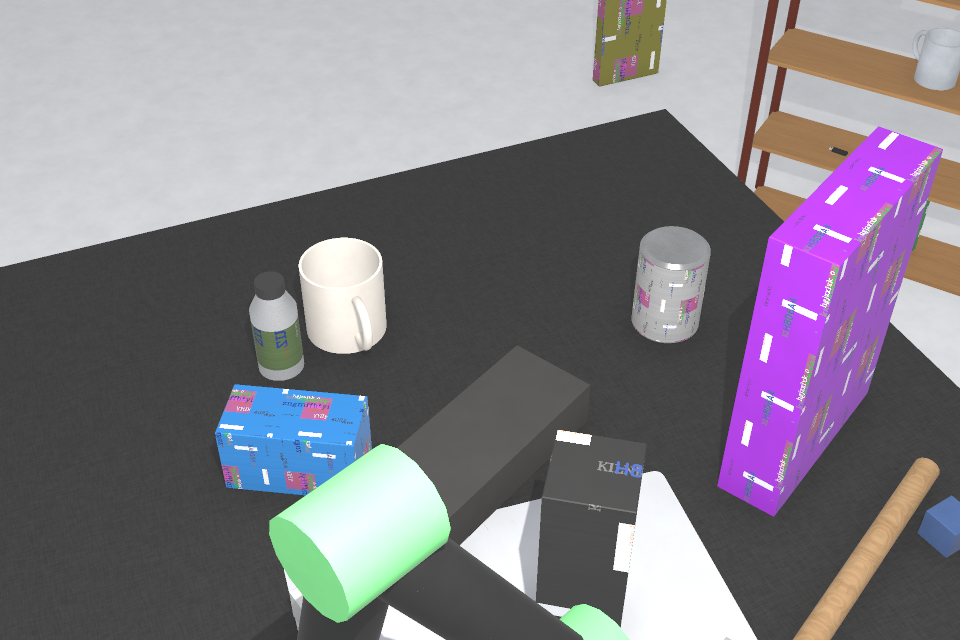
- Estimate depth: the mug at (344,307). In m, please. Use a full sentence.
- Along the camera's viewing axis, the mug at (344,307) is 1.221 m out.
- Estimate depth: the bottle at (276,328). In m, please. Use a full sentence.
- Along the camera's viewing axis, the bottle at (276,328) is 1.184 m out.
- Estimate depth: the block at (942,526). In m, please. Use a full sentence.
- Along the camera's viewing axis, the block at (942,526) is 1.050 m out.
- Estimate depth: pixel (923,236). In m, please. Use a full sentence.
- Along the camera's viewing axis, pixel (923,236) is 2.536 m out.
